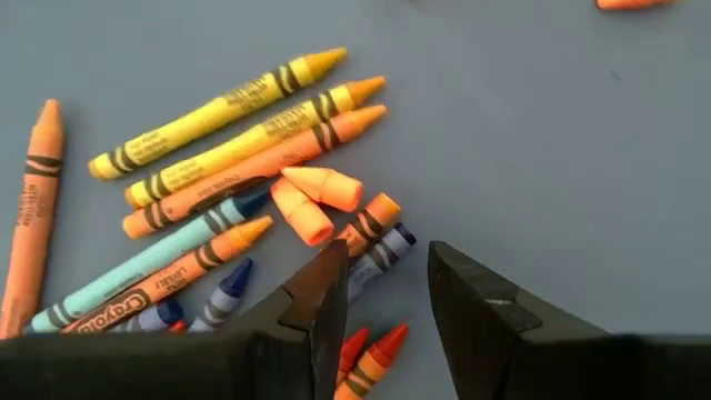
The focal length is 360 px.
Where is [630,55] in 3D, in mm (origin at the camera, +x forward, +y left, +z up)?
(107, -83, 43)

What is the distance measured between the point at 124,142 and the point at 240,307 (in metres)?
0.068

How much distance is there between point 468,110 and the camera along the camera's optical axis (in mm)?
111

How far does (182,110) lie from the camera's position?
120 millimetres

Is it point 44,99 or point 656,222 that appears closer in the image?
point 656,222

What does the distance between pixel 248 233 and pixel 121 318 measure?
0.165ft

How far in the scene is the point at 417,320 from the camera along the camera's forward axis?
110mm

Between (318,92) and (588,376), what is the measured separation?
0.100 meters

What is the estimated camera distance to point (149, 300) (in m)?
0.114

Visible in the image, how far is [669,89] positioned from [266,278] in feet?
0.441

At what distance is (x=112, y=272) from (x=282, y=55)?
0.088m

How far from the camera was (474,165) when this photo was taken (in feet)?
0.362

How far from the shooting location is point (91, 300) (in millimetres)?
114

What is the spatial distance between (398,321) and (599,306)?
0.059m

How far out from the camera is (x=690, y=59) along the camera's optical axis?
106mm

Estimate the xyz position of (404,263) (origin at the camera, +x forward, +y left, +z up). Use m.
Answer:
(0.111, -0.015, -0.020)

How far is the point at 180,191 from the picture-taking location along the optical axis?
114 mm

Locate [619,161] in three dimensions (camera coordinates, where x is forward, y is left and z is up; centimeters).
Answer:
(10.6, -7.8, 1.1)

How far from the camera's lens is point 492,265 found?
108 mm
